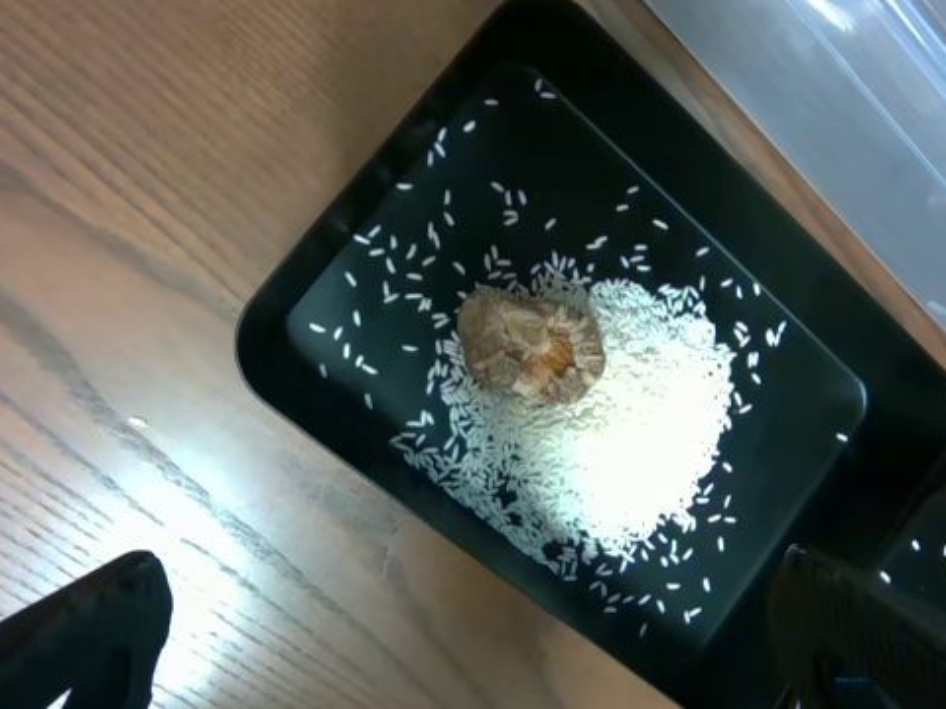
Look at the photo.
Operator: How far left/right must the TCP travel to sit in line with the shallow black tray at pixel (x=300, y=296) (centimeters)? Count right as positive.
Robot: -6.9
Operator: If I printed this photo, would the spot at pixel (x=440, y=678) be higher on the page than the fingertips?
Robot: No
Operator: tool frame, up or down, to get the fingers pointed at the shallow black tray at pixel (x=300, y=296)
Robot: down
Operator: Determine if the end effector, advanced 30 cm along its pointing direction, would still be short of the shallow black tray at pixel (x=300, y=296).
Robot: No
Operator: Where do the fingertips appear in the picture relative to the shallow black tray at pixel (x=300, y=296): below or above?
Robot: Below
